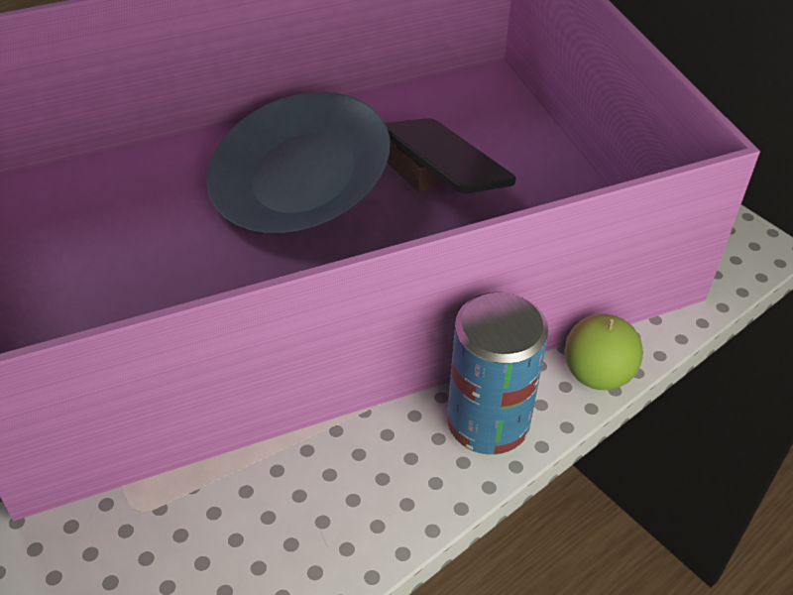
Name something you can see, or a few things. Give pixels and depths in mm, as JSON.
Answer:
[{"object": "can", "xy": [496, 372], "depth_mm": 696}]

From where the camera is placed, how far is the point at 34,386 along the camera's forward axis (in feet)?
2.107

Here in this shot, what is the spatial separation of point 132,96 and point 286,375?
395mm

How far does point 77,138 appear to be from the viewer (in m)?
0.989

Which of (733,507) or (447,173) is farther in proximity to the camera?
(733,507)

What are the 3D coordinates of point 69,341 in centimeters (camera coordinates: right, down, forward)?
(-20.5, 2.8, 62.7)

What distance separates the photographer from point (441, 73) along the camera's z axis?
1109 mm

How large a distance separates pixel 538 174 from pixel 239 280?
32.0cm

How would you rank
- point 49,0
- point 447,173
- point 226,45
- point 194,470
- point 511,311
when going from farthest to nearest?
point 49,0 > point 226,45 > point 447,173 > point 194,470 > point 511,311

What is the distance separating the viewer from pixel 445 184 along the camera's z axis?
984mm

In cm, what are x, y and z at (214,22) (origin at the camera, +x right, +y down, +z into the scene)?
(-17.4, -26.3, 95.6)

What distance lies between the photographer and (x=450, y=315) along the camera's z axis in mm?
760

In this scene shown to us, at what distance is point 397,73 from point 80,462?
0.566 meters

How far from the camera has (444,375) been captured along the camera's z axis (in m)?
0.814

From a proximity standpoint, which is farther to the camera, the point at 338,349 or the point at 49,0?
the point at 49,0

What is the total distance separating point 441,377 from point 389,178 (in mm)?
258

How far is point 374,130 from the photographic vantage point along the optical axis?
0.961m

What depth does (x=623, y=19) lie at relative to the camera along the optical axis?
2.901ft
